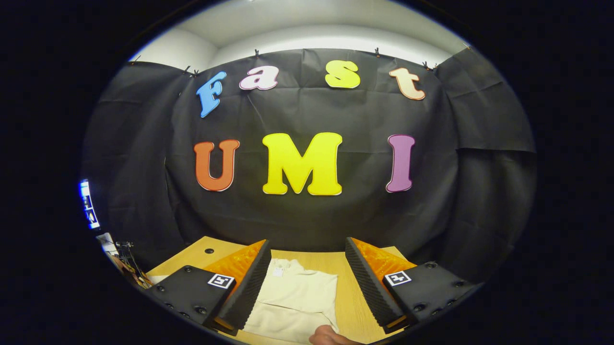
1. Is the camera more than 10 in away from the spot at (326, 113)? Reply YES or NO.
YES.
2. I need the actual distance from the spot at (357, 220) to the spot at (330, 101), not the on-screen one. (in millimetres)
Approx. 620 mm.
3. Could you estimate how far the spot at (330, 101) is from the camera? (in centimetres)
Approx. 59.7 cm.
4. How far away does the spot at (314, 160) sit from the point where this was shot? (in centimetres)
Approx. 63.5 cm.
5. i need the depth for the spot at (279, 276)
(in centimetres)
Approx. 43.1 cm.
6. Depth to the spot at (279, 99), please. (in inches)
Approx. 23.7 in.
